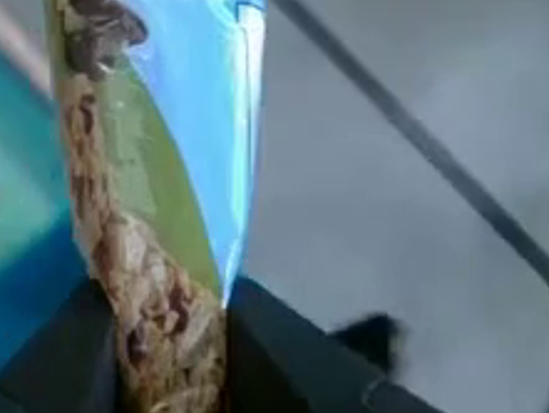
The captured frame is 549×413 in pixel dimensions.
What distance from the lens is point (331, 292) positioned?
1589 millimetres

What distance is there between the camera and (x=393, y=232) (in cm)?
173.0

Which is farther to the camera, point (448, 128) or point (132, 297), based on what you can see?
point (448, 128)

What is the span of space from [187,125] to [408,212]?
169.4 centimetres

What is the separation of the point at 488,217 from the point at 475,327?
257 millimetres

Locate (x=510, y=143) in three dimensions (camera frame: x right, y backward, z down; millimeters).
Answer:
(500, -2009, -143)

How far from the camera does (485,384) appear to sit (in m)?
1.679

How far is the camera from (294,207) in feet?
5.349

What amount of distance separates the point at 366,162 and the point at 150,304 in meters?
1.693

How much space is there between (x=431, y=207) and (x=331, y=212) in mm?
245

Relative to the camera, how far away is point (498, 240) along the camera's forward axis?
1866mm

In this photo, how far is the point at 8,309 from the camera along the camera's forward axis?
45.1cm

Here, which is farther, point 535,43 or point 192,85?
point 535,43

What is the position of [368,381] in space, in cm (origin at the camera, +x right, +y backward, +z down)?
(0.8, -8.1, 1.6)

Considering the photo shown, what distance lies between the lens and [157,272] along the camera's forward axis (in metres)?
0.096

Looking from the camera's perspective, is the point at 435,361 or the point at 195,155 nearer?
the point at 195,155

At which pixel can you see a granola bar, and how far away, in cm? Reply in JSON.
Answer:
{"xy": [150, 95], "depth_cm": 10.0}

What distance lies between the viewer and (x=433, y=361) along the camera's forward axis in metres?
1.639
